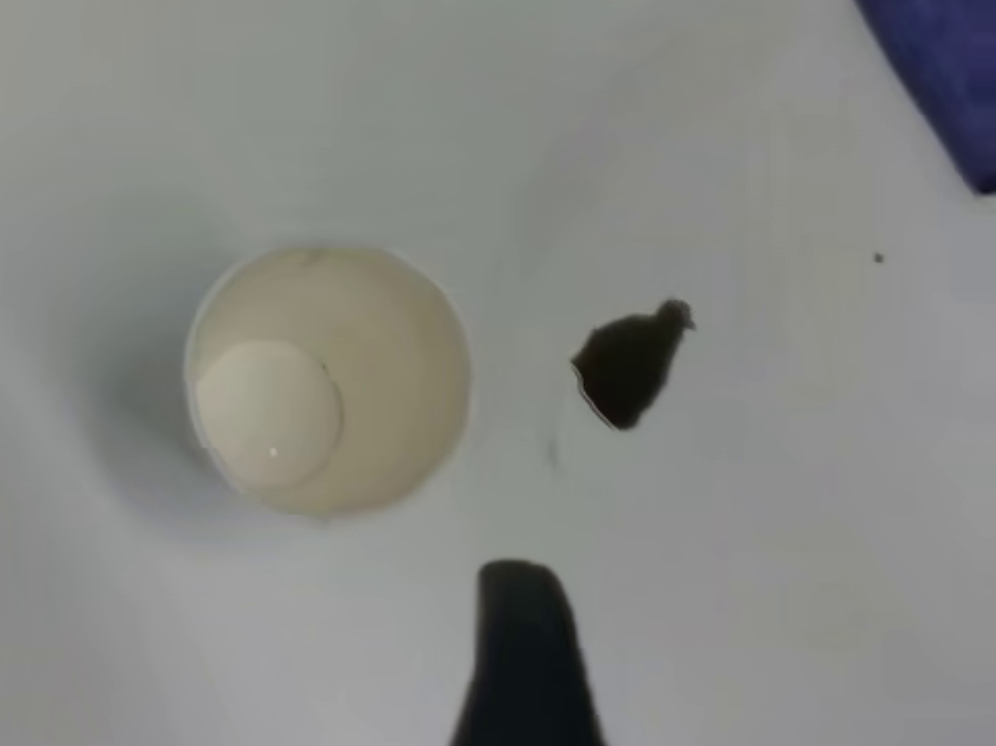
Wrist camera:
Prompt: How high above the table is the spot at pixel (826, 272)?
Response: 0.0 cm

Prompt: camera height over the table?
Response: 48.8 cm

